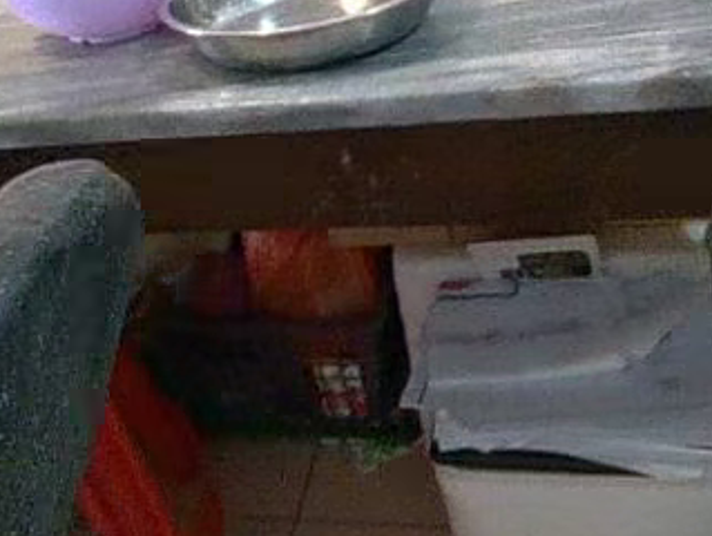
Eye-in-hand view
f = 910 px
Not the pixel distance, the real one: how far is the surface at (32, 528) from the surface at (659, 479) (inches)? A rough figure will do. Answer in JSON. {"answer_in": 32}
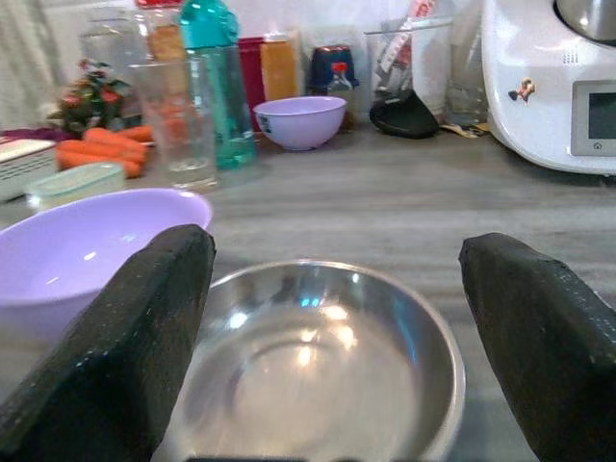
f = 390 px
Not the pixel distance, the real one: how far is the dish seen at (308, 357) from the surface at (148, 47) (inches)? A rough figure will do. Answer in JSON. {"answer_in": 25}
